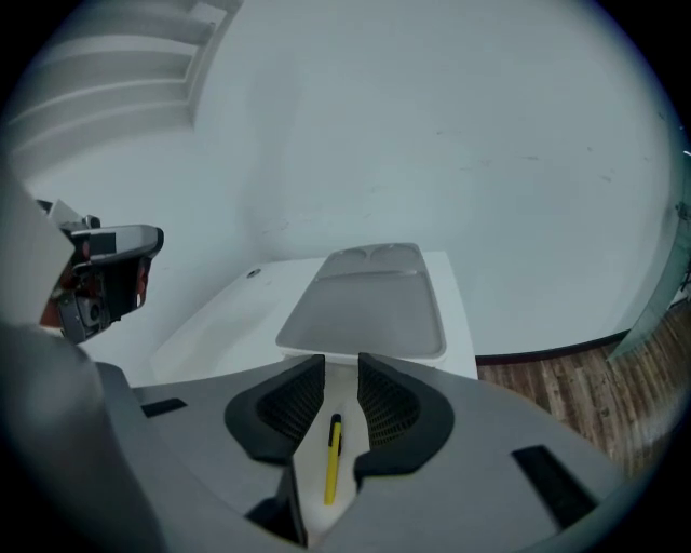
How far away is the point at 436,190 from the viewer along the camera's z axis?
1.298 ft

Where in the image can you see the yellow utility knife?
(330, 458)

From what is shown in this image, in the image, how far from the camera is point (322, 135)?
0.406m

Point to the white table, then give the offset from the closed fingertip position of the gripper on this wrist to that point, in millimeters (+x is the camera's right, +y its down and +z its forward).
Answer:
(222,314), offset (-373, 72, 322)

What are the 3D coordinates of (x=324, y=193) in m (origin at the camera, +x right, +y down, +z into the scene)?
(-0.071, -0.272, 0.514)

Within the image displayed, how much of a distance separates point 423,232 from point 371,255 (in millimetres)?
271

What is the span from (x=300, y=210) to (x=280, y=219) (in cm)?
11.7

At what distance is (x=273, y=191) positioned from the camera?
0.566 m

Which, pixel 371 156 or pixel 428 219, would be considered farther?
pixel 428 219

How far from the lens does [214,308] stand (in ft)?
1.564

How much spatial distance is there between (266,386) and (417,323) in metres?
0.150

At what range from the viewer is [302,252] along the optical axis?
26.96 inches

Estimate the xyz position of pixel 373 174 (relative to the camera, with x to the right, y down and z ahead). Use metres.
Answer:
(0.080, -0.295, 0.433)

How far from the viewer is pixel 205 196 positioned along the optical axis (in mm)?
625

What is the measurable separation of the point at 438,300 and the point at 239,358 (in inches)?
16.04

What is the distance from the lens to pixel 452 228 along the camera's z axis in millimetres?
433

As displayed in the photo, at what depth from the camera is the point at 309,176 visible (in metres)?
0.496

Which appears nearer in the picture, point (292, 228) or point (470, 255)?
point (470, 255)

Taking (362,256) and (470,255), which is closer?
(362,256)
